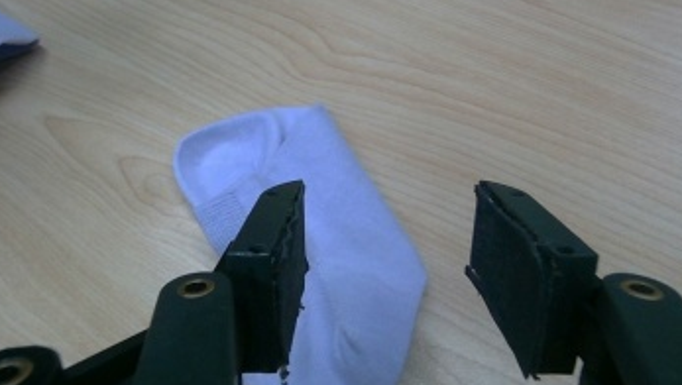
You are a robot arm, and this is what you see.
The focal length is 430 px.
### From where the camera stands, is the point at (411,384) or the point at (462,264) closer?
point at (411,384)

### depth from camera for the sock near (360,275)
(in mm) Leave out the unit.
156

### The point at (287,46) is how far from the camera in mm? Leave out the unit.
246

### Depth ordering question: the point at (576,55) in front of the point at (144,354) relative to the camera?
No

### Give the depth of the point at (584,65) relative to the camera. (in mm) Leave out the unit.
226

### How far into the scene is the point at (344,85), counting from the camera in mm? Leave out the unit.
226

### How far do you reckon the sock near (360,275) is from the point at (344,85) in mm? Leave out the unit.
112

